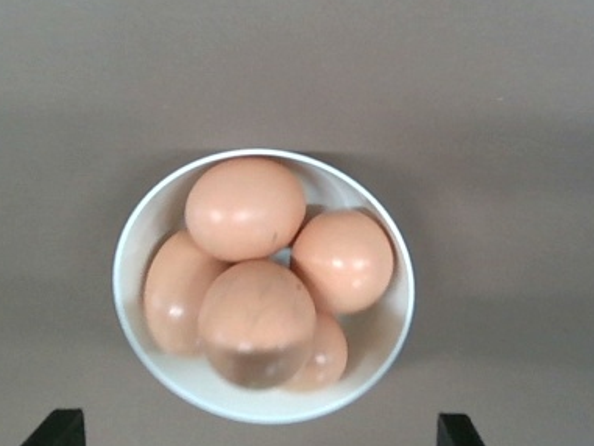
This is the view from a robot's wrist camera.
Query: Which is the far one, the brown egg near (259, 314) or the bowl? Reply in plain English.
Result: Of the brown egg near (259, 314) and the bowl, the more remote from the camera is the bowl.
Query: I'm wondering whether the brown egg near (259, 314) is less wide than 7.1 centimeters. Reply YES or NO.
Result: YES
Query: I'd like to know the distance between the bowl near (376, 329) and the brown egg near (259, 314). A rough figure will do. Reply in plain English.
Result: The Euclidean distance from the bowl near (376, 329) to the brown egg near (259, 314) measures 7 centimeters.
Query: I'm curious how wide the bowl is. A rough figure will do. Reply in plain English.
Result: The bowl is roughly 12 centimeters across.
